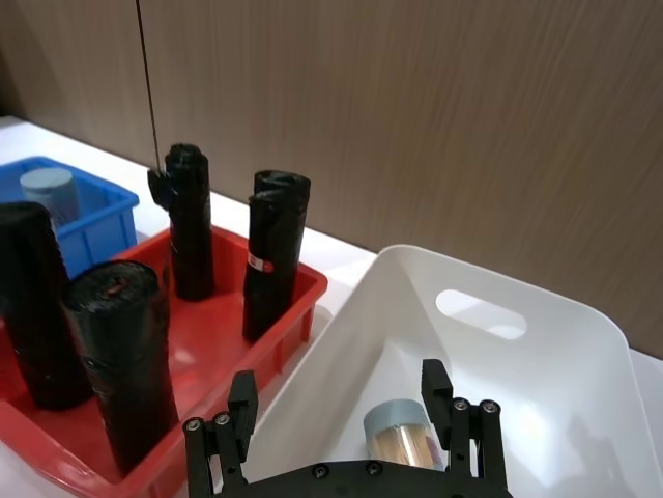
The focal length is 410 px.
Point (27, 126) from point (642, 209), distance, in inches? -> 37.8 inches or so.
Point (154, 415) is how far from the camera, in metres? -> It's about 0.249 metres away.
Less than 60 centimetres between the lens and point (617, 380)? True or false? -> True
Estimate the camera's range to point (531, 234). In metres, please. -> The depth is 0.454 metres.
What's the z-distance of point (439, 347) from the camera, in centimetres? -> I'd estimate 39.3 centimetres.
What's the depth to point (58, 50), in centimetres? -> 64.8 centimetres or so.
